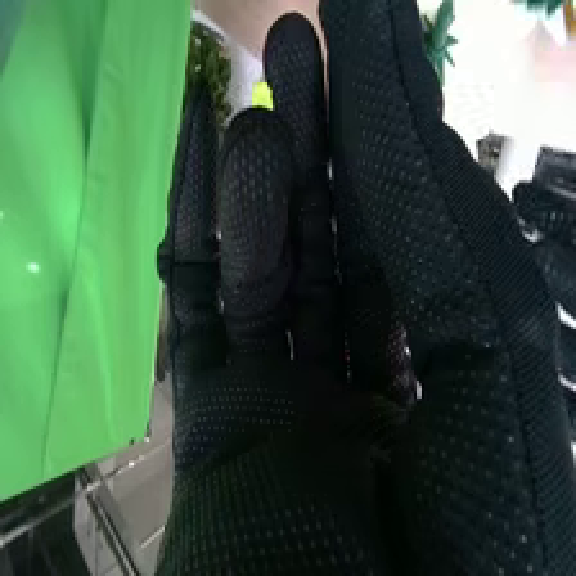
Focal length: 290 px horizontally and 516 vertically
Q1. From this vantage point, how far off is point (68,405)? Tell me briefly.
A1. Roughly 1.124 metres from the viewpoint.

Q2. Distance from point (81,315) to point (14,271)? Tell me briefly.
A2. Around 0.222 metres, point to point.

Q3. Would you say point (81,315) lies more than 0.5 metres from where the camera is?
A3. Yes.

Q4. How far away from the viewer does point (70,263) sit? Tell me briefly.
A4. Close to 1.040 metres.

Q5. How far does point (14,271) lie from the point of view of this shot? Tell me briefly.
A5. 0.913 metres, roughly.

Q6. Please tell me the depth of point (132,70) as seen from the camera. Tell me briefly.
A6. It's 1.076 metres away.

Q7. What distance separates point (24,315) from the camera? Tell me briefly.
A7. I'd estimate 0.962 metres.

Q8. How far apart are point (70,263) and point (132,70) in real space, point to point? Tell me briefly.
A8. Just about 0.456 metres.

